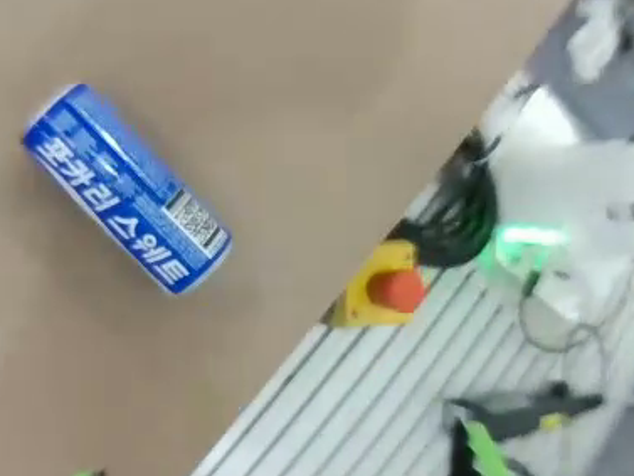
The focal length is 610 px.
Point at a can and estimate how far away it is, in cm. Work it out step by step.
Pixel: (123, 211)
Endpoints: (49, 105), (207, 277)
Apparent size = sqrt((207 - 49)^2 + (277 - 105)^2) = 234 px
Physical size: about 13.1 cm
Depth = focal length * physical size / apparent size = 610 * 13.1 / 234 = 34.1 cm
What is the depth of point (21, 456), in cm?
36.7
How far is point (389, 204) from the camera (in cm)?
43.7
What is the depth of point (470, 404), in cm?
62.8
